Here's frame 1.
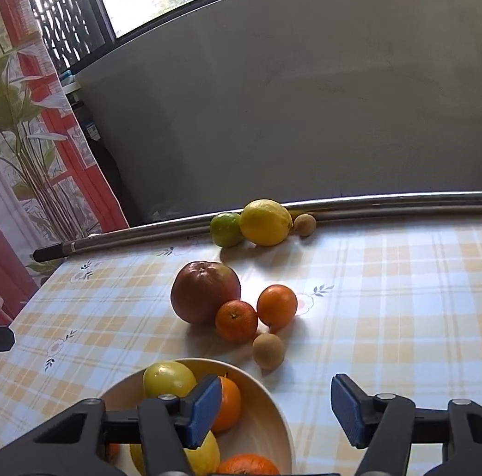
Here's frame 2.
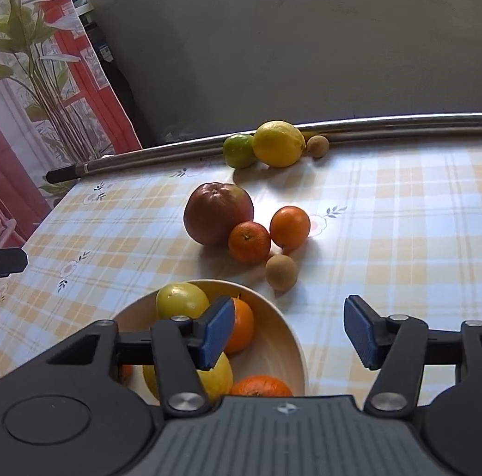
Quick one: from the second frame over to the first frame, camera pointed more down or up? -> up
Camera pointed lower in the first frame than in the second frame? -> no
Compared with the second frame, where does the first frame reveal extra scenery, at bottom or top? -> top
